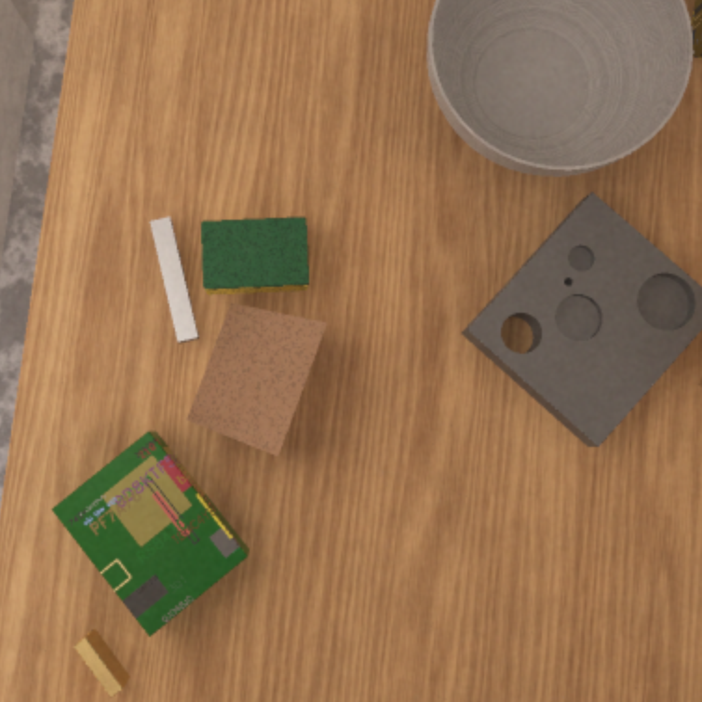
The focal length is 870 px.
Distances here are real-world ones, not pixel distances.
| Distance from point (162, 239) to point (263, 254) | 9.3 cm |
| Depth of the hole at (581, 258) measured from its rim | 0.7 cm |
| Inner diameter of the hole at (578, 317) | 4.1 cm |
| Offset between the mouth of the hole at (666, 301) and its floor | 1.3 cm |
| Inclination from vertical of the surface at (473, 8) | 43° |
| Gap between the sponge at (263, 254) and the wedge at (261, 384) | 0.8 cm |
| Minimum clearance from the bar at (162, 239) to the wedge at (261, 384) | 1.5 cm |
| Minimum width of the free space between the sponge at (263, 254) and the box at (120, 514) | 12.9 cm |
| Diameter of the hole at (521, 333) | 3.5 cm |
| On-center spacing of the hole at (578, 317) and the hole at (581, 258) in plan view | 5.2 cm |
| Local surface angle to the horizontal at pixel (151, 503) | 0° |
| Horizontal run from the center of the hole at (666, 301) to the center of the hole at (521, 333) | 12.8 cm |
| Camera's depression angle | 83° |
